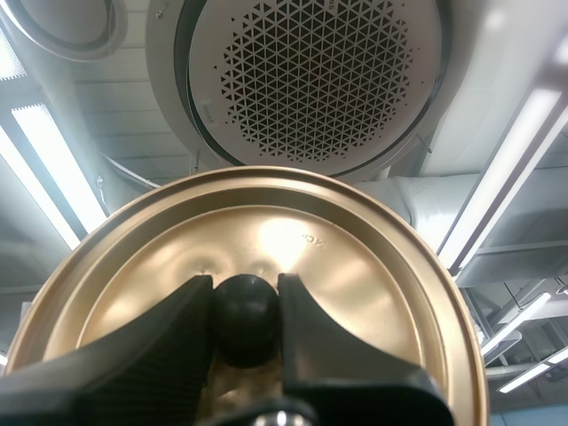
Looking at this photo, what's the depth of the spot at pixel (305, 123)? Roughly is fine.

110 centimeters, roughly.

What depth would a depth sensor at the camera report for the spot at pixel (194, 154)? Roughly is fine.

The camera is 117 centimeters from the spot at pixel (194, 154).

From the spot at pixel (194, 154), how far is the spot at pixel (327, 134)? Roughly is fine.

It's about 45 centimeters.

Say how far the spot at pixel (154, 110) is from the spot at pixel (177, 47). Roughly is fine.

About 108 centimeters.

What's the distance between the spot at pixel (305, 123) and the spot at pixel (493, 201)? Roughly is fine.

I'd say 102 centimeters.

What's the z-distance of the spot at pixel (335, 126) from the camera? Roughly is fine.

112 centimeters or so.

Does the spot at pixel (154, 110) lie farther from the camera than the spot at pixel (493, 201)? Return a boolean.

True

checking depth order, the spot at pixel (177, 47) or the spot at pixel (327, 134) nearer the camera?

The nearer one is the spot at pixel (177, 47).

